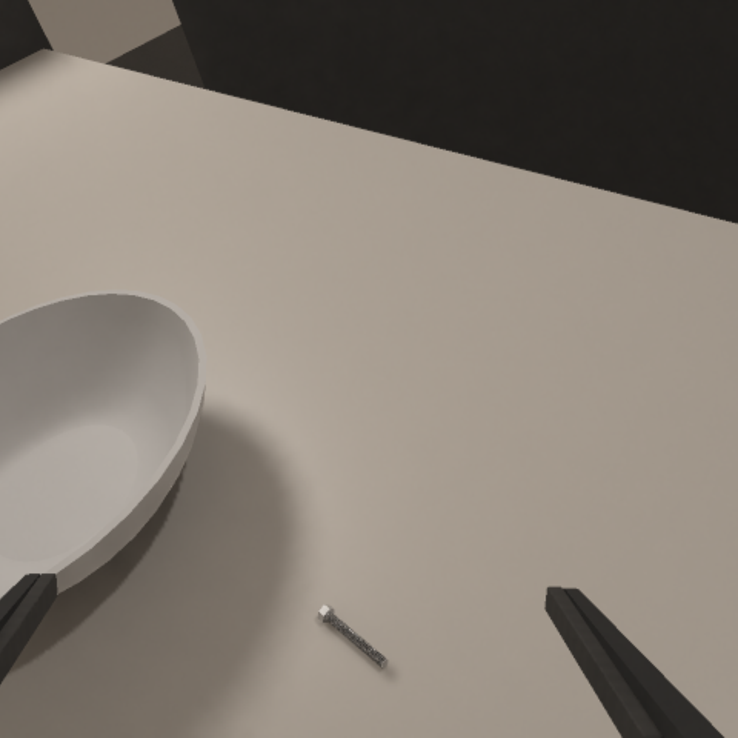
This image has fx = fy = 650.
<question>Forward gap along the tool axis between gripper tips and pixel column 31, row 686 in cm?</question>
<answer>Around 8.3 cm.</answer>
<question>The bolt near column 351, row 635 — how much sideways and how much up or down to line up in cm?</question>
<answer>Right 1.5 cm; down 5.9 cm.</answer>
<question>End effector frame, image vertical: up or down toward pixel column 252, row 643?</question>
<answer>Down.</answer>
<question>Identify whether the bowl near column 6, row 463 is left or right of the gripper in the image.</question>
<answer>Left.</answer>
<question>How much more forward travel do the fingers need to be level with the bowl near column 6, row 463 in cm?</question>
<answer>Around 17.2 cm.</answer>
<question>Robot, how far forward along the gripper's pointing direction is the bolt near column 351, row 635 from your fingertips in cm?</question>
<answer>Around 7.0 cm.</answer>
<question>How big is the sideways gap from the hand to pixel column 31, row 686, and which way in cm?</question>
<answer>Left 8.7 cm.</answer>
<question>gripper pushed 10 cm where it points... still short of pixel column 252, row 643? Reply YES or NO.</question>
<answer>NO.</answer>
